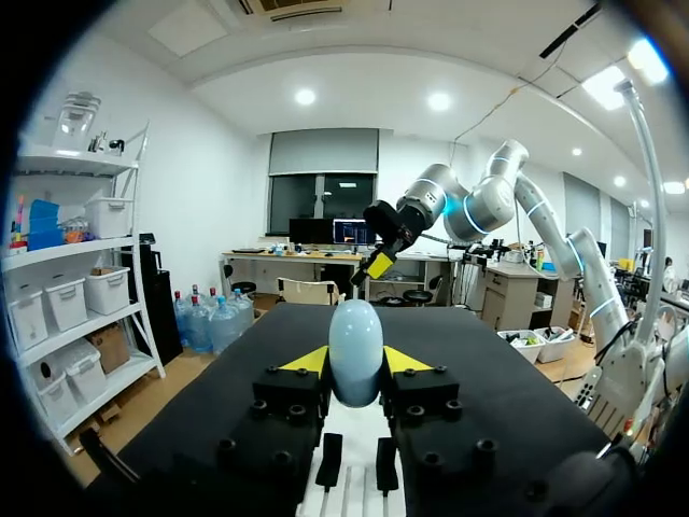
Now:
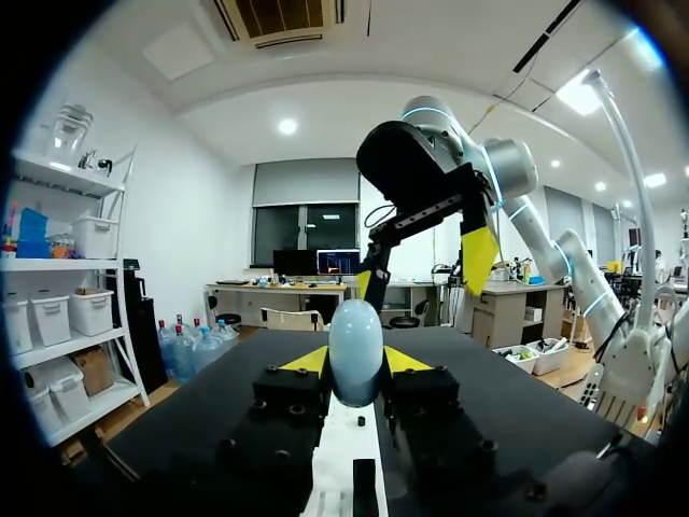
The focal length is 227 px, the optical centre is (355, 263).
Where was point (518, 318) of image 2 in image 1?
[528, 302]
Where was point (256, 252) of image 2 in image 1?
[272, 220]
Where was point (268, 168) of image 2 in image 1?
[285, 137]
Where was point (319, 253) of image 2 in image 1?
[335, 222]
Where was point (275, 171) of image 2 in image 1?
[292, 140]
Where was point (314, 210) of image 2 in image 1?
[331, 179]
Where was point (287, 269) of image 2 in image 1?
[303, 238]
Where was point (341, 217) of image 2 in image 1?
[358, 185]
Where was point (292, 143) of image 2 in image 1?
[309, 113]
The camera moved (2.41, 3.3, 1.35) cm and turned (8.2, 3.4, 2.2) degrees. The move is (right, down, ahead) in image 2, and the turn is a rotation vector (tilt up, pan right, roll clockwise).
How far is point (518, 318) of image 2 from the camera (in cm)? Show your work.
In image 1: (528, 302)
Lens distortion: too large to triangulate
Estimated depth ~ 150.6 cm
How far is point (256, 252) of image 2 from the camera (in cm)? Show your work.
In image 1: (272, 220)
Lens distortion: small
With the camera's turn undone = (272, 220) rotated by (-8.2, -3.4, -2.2) degrees = (257, 256)
Disparity in y = 256 - 252 = 4 px, too small to triangulate
Estimated depth ~ 308.0 cm
